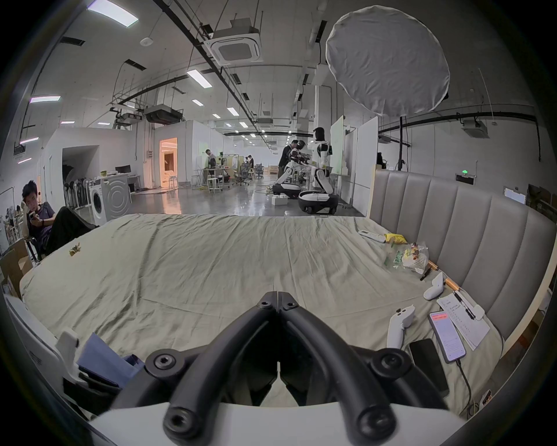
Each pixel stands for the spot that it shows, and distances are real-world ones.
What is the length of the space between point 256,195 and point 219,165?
2.692 m

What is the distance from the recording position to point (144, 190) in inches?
218.86

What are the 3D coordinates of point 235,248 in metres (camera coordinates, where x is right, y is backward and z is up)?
(-0.169, -0.631, -0.098)

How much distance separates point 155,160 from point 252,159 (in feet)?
15.329

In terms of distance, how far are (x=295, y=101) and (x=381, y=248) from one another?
7768 millimetres

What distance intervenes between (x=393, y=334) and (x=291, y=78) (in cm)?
760.1

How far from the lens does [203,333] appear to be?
10.50 inches

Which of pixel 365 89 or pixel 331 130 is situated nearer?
pixel 365 89

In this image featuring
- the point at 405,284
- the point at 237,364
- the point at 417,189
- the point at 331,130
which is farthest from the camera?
the point at 331,130

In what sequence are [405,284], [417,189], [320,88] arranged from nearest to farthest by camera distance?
[405,284], [417,189], [320,88]

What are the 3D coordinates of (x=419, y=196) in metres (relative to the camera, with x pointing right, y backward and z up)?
(0.649, -0.571, 0.125)

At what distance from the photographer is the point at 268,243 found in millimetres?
680

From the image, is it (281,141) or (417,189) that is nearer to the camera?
(417,189)

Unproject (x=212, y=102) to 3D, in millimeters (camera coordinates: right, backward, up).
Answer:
(-3057, -5877, 5546)

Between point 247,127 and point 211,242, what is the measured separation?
772.3 cm

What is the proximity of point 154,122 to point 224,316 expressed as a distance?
816.9 cm

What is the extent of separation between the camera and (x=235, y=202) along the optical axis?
152.03 inches

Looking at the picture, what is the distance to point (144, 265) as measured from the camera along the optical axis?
1.461 ft

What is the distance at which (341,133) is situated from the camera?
11.222ft

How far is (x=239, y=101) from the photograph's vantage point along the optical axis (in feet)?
18.372

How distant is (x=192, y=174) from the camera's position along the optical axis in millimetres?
6298

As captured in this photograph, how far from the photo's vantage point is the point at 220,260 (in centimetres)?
54.1

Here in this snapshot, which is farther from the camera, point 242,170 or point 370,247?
point 242,170
